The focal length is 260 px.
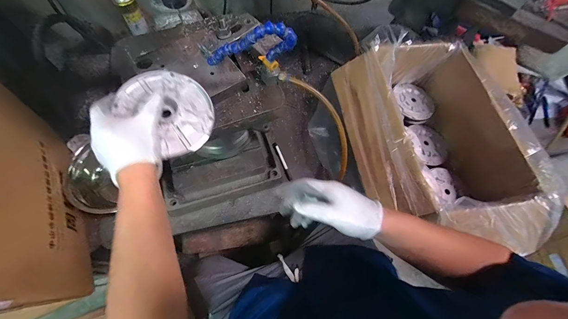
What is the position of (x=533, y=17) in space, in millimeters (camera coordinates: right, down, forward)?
(590, -336, 615)

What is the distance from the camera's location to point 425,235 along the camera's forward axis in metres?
0.368

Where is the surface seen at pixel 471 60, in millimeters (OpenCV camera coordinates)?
(495, -262, 687)

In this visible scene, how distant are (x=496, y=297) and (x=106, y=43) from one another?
119.6cm

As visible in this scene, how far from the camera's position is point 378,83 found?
2.103ft

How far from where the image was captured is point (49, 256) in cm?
50.6

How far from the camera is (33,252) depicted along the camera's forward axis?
47.4 centimetres

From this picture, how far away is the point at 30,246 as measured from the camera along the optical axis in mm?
469

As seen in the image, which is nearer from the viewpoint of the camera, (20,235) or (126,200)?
(126,200)

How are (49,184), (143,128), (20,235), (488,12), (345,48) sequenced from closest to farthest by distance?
(143,128), (20,235), (49,184), (488,12), (345,48)

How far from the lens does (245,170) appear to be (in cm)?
66.9

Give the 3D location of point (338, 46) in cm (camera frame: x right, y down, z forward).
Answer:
(19.8, -41.6, 94.9)

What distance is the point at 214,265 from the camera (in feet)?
2.260

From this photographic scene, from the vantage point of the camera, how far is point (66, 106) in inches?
27.75

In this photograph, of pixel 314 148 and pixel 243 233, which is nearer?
pixel 314 148

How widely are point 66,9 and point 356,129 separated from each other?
1.156 metres

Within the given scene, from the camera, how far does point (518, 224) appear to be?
518 mm

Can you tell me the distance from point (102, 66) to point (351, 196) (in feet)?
3.196

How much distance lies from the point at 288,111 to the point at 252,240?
21.24 inches

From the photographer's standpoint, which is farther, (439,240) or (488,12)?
(488,12)

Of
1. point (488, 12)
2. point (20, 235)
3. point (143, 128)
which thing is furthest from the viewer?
point (488, 12)

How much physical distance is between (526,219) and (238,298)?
0.614 metres

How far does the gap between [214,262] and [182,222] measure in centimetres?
14.2
